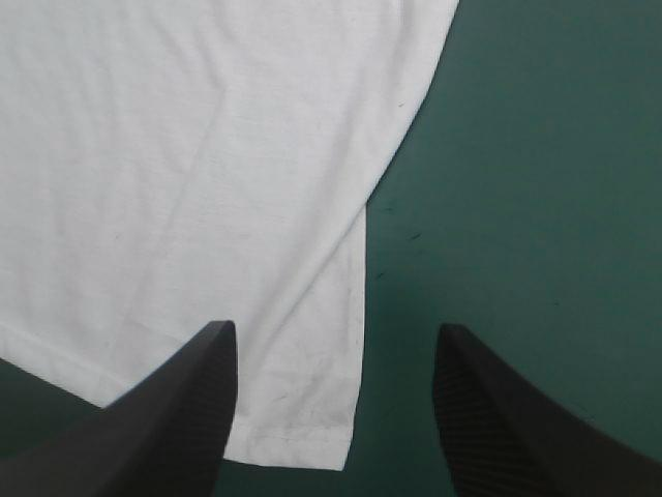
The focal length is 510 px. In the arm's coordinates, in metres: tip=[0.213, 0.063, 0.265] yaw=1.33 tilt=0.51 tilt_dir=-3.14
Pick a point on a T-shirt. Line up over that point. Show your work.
T-shirt: at (301, 415)
Going straight down, the gripper lands at: (371, 319)
Offset right in the image ≈ -0.041 m
Offset up in the image ≈ -0.056 m
Image right, in the arm's axes = (cos(yaw), sin(yaw)) = (cos(1.33), sin(1.33)) = (0.238, 0.971)
Image up, in the arm's axes = (-sin(yaw), cos(yaw)) = (-0.971, 0.238)
Move = offset right × image right + offset up × image up = -0.041 × (0.238, 0.971) + (-0.056) × (-0.971, 0.238) = (0.045, -0.053) m
New position = tip + move = (0.213, 0.063) + (0.045, -0.053) = (0.258, 0.010) m
Distance to move = √(0.045² + (-0.053)²) = 0.070 m
Already lined up (within 0.02 m)? 0.070 ≥ 0.02, so no
